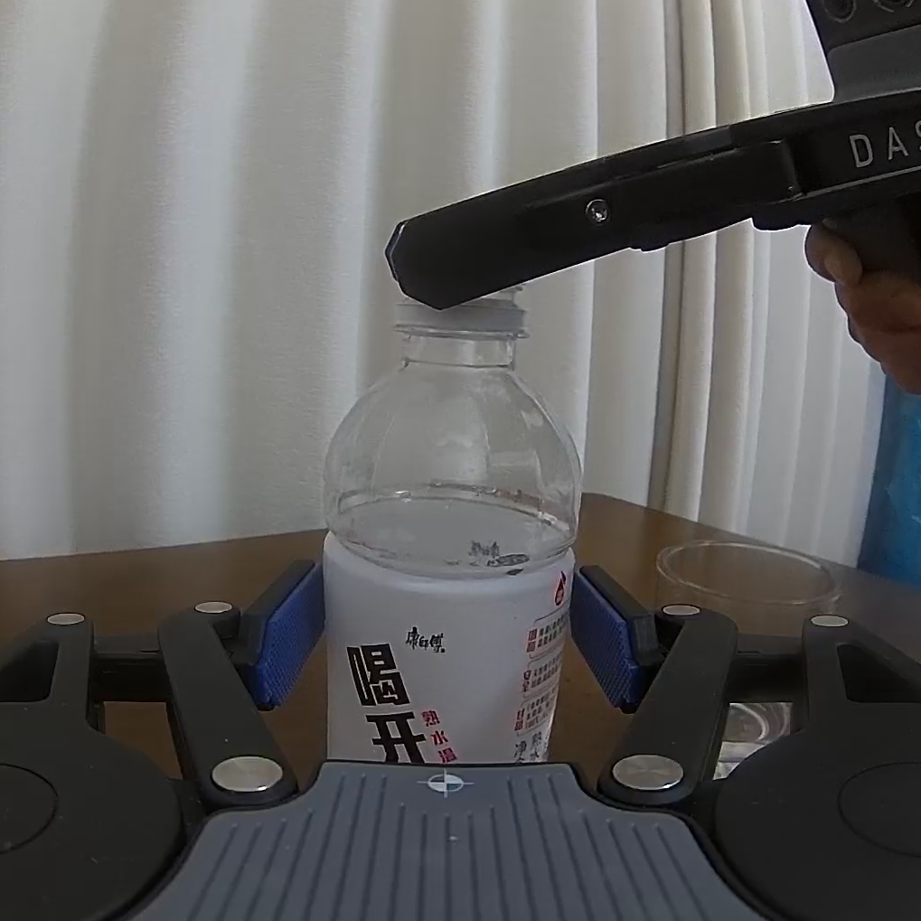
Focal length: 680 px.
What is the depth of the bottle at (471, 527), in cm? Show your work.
Actual span ≈ 5.2 cm
Edges: (328, 526), (575, 529)
Span in the image = √((575 − 328)² + (529 − 526)²) = 247 px
Depth = focal length × actual span / span in the image = 680 × 5.2 / 247 = 14.3 cm
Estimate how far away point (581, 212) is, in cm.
11.7
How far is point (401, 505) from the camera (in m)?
0.13
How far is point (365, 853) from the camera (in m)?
0.05
